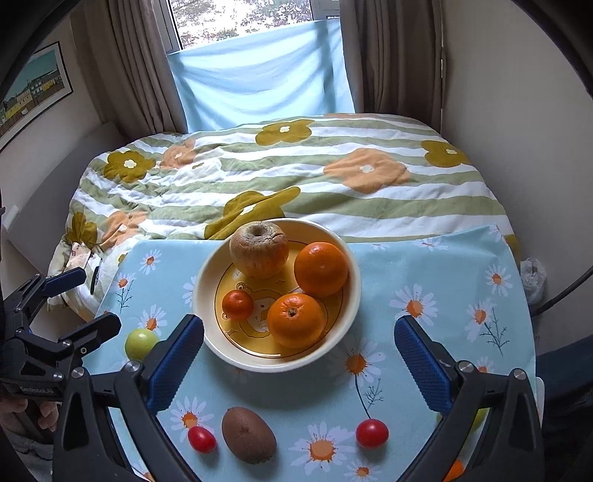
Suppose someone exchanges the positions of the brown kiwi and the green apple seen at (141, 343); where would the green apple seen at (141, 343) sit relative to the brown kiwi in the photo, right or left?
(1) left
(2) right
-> 2
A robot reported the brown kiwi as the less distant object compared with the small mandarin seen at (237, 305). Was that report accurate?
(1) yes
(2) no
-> 1
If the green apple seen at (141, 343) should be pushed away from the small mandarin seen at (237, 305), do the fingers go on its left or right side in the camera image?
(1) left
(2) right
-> 2
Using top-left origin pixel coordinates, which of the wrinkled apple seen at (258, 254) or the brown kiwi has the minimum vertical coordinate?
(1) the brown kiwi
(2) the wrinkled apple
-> 2
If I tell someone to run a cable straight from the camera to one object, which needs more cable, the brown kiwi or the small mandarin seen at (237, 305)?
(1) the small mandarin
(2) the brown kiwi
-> 1
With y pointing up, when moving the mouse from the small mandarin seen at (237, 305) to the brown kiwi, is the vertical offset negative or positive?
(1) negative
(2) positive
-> 1
